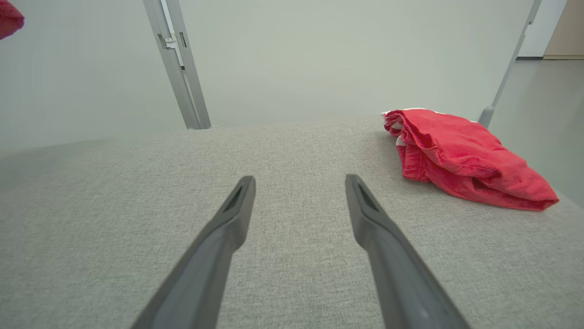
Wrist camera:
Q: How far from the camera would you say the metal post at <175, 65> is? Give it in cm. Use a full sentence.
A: Seen from the camera, the metal post at <175, 65> lies at a depth of 60.7 centimeters.
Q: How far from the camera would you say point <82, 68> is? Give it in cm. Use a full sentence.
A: Seen from the camera, point <82, 68> lies at a depth of 58.2 centimeters.
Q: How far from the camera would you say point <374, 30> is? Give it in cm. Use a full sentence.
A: Seen from the camera, point <374, 30> lies at a depth of 59.9 centimeters.
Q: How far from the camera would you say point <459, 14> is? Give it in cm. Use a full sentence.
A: Seen from the camera, point <459, 14> lies at a depth of 59.1 centimeters.
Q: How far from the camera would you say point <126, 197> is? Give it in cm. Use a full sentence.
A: Seen from the camera, point <126, 197> lies at a depth of 24.1 centimeters.
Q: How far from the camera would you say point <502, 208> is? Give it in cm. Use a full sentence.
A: Seen from the camera, point <502, 208> lies at a depth of 21.8 centimeters.
